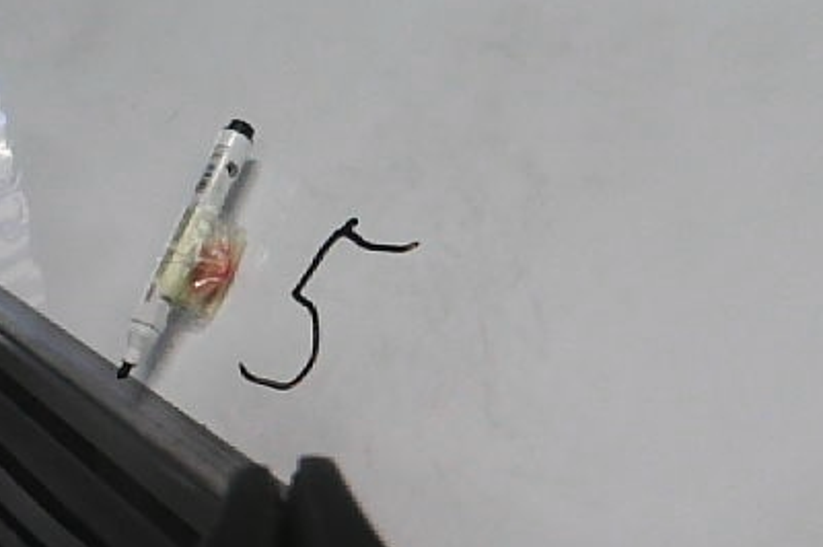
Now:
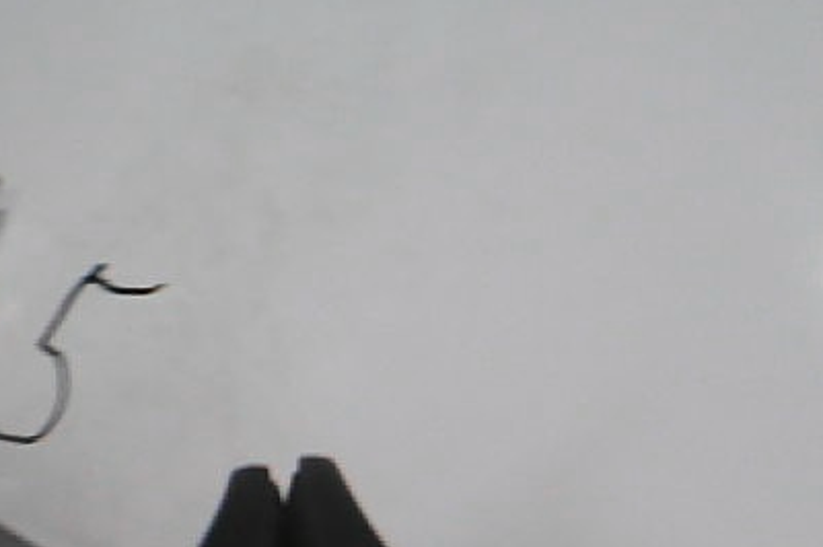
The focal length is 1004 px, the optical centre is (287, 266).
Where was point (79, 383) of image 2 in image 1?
[330, 335]
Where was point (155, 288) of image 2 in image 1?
[408, 247]
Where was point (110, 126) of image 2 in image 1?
[365, 79]
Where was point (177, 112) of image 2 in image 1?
[436, 65]
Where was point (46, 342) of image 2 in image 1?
[298, 292]
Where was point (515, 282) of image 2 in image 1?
[816, 263]
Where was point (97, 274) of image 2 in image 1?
[350, 228]
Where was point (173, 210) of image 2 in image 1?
[430, 167]
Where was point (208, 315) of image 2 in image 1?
[465, 276]
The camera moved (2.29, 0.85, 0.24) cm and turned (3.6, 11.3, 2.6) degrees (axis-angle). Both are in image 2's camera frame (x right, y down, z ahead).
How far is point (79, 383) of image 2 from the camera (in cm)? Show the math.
Same point in image 1: (330, 335)
Lens distortion: small
With the camera's turn undone = (330, 335) rotated by (-3.6, -11.3, -2.6) degrees = (135, 403)
Parallax in x = 135 - 79 = 56 px
Pixels from centre = 135 - 287 = -152 px
Depth = (focal length * move right - pixels from centre * move ahead) / parallax = (1004 * 2.29 - (-152) * 0.24) / 56 = (2299.16 - (-36.48)) / 56 = 2335.64 / 56 = 41.7 cm
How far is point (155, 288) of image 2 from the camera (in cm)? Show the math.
Same point in image 1: (408, 247)
Lens distortion: small
With the camera's turn undone = (408, 247) rotated by (-3.6, -11.3, -2.6) degrees = (210, 309)
Parallax in x = 210 - 155 = 55 px
Pixels from centre = 210 - 287 = -77 px
Depth = (focal length * move right - pixels from centre * move ahead) / parallax = (1004 * 2.29 - (-77) * 0.24) / 55 = (2299.16 - (-18.48)) / 55 = 2317.64 / 55 = 42.1 cm
